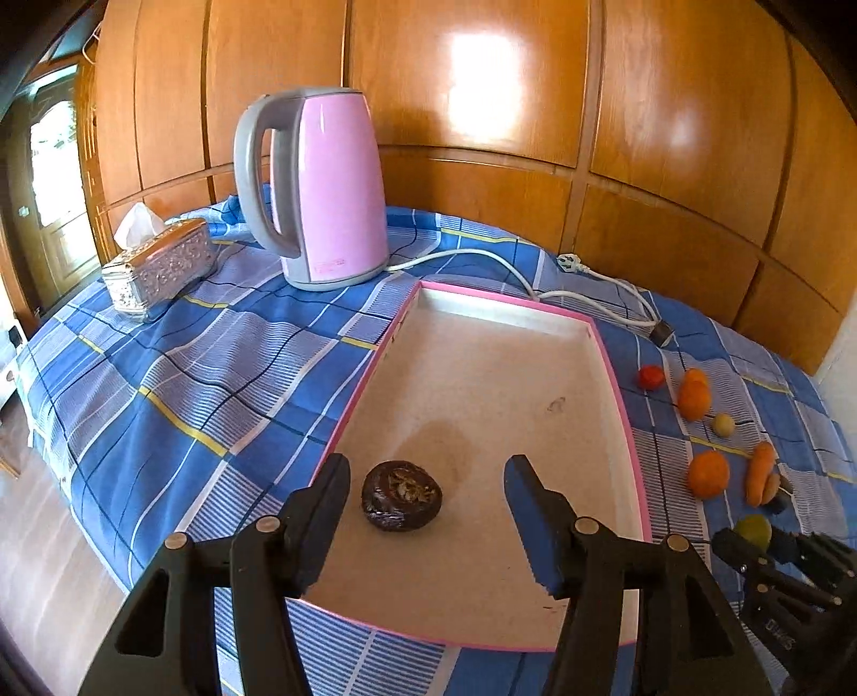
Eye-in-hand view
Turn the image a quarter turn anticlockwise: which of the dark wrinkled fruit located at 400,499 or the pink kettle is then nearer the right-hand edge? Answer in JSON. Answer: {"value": "the dark wrinkled fruit"}
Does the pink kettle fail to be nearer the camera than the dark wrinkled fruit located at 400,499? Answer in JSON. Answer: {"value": "yes"}
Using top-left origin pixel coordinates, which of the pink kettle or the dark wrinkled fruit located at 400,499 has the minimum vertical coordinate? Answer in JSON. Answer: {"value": "the pink kettle"}
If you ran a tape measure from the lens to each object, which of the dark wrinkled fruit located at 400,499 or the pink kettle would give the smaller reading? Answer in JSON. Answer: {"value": "the dark wrinkled fruit"}
